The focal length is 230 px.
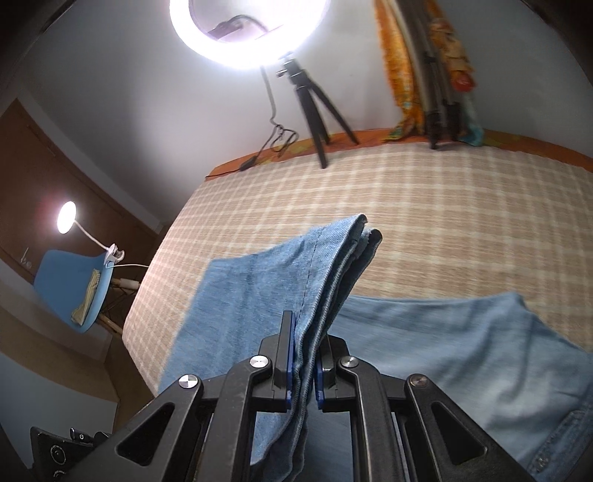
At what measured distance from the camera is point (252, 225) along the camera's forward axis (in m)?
0.415

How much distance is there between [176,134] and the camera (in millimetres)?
603

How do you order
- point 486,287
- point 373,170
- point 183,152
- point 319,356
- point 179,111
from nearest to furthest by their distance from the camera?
1. point 319,356
2. point 486,287
3. point 373,170
4. point 179,111
5. point 183,152

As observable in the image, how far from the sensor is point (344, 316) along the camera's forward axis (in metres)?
0.238

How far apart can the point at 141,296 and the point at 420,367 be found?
2.180ft

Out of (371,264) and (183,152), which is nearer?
(371,264)

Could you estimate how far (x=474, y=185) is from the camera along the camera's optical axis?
23.4 centimetres

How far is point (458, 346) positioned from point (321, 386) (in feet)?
0.528

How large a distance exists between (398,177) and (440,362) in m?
0.256

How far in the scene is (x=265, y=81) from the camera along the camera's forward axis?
0.357 metres

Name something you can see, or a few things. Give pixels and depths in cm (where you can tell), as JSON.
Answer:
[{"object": "checked bed", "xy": [408, 204], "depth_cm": 27.4}, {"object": "jeans", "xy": [463, 352], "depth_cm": 14.7}, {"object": "tripod", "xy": [312, 109], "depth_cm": 33.0}, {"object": "blue chair", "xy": [70, 282]}, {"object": "clip lamp", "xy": [67, 217]}, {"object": "leg", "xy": [334, 260]}]

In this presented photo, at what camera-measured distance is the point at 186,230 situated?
56.5cm

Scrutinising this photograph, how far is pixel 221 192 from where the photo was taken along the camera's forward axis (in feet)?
1.841

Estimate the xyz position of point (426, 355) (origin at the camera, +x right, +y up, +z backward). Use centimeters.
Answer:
(11.9, -9.5, -17.4)

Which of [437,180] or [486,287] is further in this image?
[437,180]

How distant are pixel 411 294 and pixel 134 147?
113.7 centimetres

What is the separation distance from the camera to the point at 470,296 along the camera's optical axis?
0.183 meters

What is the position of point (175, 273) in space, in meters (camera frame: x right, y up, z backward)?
(-0.292, -0.046, -0.480)
